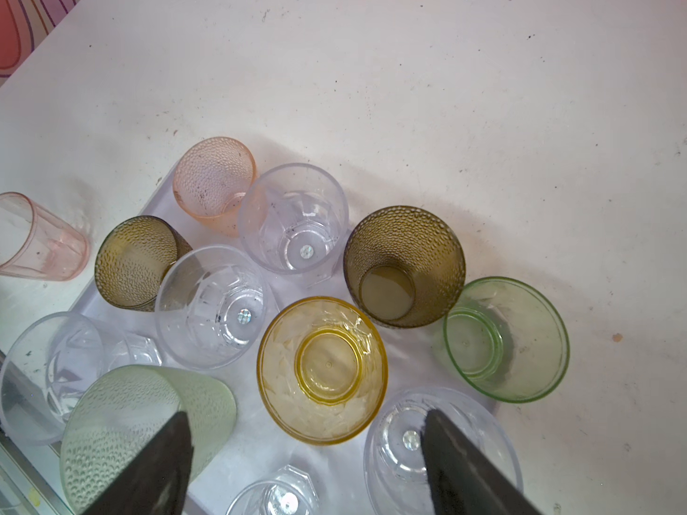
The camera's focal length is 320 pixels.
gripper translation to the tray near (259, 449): 3.4 centimetres to the left, then 18.1 centimetres down, then 10.9 centimetres forward
